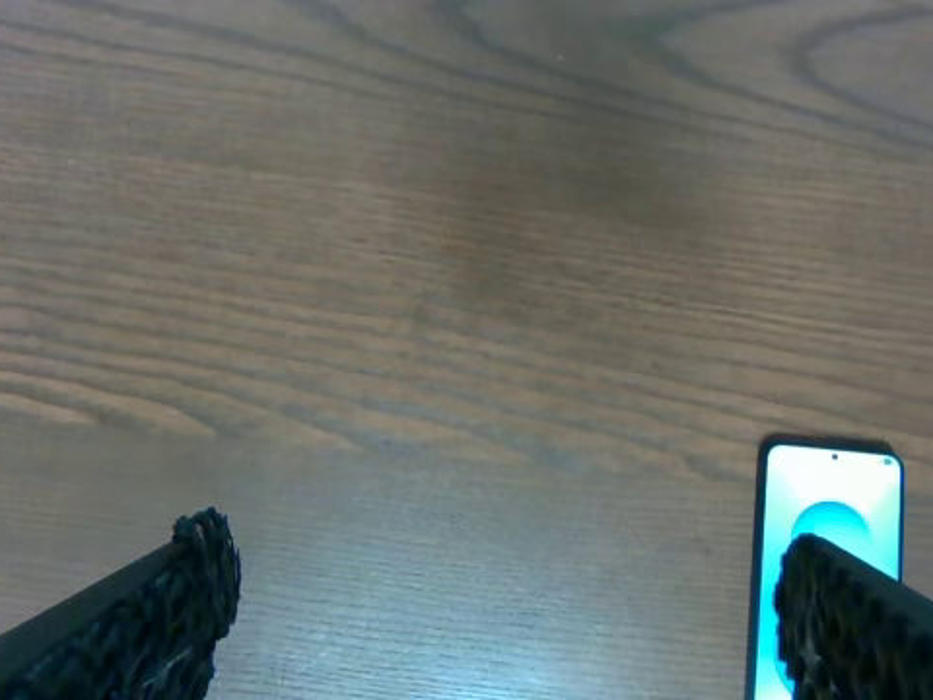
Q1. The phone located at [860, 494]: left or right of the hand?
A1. Confirmed: right.

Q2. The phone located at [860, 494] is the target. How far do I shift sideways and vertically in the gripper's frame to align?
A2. Move the gripper 18.3 centimeters to the right and 13.8 centimeters down.

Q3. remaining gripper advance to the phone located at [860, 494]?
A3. About 18.9 centimeters.

